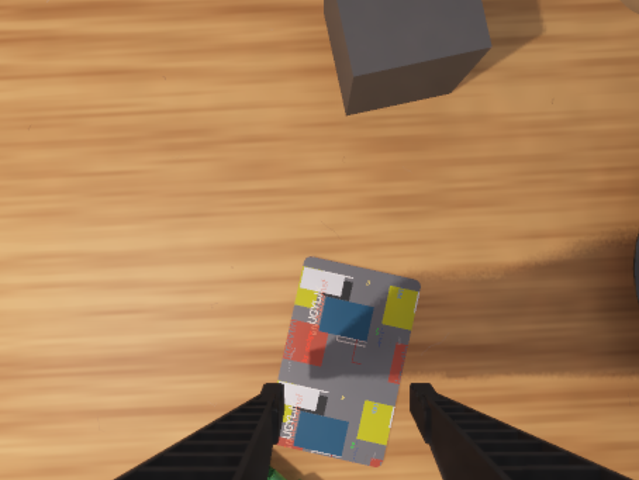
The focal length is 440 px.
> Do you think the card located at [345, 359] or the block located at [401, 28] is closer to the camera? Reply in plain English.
Of the card located at [345, 359] and the block located at [401, 28], the lower depth value goes to the block.
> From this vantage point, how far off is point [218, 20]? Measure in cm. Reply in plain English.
Point [218, 20] sits 19.8 centimeters from the camera.
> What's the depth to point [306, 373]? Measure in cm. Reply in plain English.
From the viewpoint of this photo, point [306, 373] is 19.8 centimeters away.
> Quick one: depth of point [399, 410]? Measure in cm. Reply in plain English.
The estimated depth of point [399, 410] from the camera is 19.8 centimeters.
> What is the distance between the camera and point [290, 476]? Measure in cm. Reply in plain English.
The depth at point [290, 476] is 19.9 centimeters.
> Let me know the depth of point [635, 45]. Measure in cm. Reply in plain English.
Measured from the camera, point [635, 45] is 19.6 centimeters away.
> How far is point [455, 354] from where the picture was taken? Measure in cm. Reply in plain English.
The estimated depth of point [455, 354] from the camera is 19.8 centimeters.
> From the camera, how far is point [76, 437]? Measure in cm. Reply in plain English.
Point [76, 437] has a depth from the camera of 20.0 centimeters.
